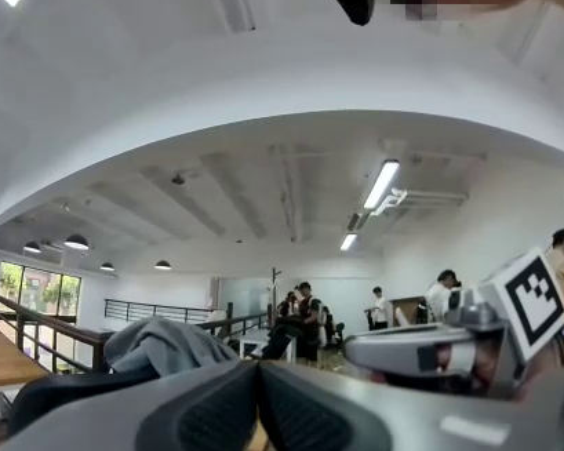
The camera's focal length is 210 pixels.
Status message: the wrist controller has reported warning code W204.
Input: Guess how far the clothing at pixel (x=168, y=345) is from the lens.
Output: approximately 0.7 feet
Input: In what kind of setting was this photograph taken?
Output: It was taken in a spacious indoor room with white walls and dark railings.
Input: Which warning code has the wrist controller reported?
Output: Warning code W204.
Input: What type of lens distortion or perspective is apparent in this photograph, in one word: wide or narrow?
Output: Wide
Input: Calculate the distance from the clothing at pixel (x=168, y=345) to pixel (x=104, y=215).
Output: approximately 20.2 feet
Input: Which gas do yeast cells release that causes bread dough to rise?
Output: Yeast cells release carbon dioxide, which causes the dough to rise.
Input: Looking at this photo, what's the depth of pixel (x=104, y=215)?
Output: approximately 14.3 feet
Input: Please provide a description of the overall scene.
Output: The photograph shows a bright indoor space with white walls and a white ceiling, seen through a wide-angle lens. Several people are gathered in the background, and a grey garment lies near a dark railing on the left. A device bearing a black and white square marker is visible on the right.
